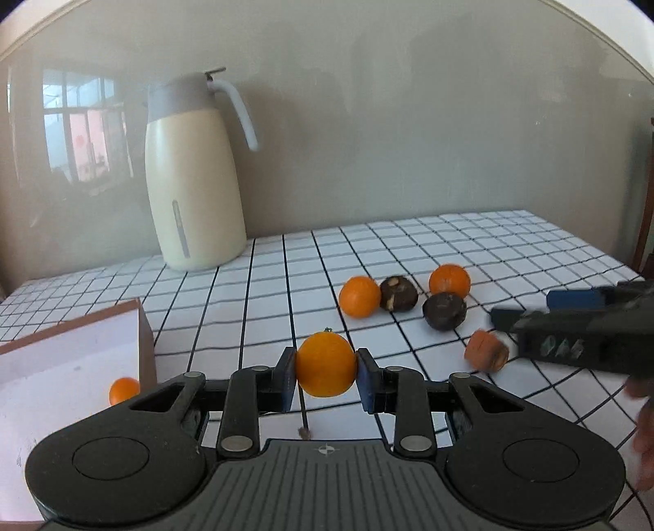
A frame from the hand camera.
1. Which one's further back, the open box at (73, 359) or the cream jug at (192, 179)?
the cream jug
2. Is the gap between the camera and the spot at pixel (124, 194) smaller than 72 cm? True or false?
true
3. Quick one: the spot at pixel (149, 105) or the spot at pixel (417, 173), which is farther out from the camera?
the spot at pixel (417, 173)
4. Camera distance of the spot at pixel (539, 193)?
55.7 cm
